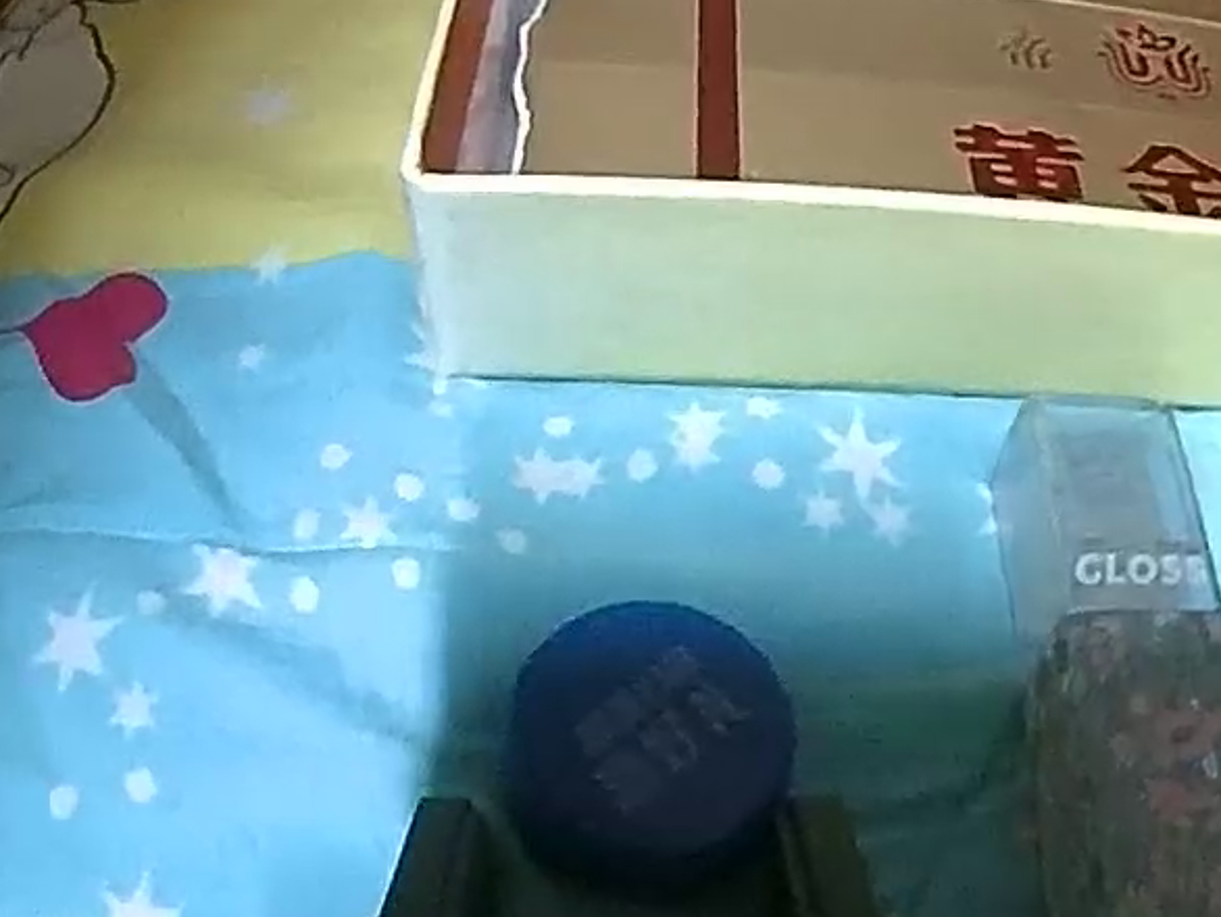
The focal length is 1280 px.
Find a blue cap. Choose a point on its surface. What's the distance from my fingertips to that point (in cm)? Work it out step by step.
Where the fingertips would meet: at (634, 841), depth ~ 13.1 cm
Blue cap: at (655, 728), depth ~ 12.3 cm
Forward = object depth - fingertip depth = 12.3 - 13.1 = -0.8 cm
Right of the fingertips ~ 0.2 cm
Down from the fingertips ~ -1.3 cm
Total distance = sqrt(forward**2 + right**2 + down**2) = sqrt((-0.8)**2 + 0.2**2 + (-1.3)**2) = 1.5 cm
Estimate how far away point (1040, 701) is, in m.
0.130
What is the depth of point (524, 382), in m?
0.163
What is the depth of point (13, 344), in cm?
16.5
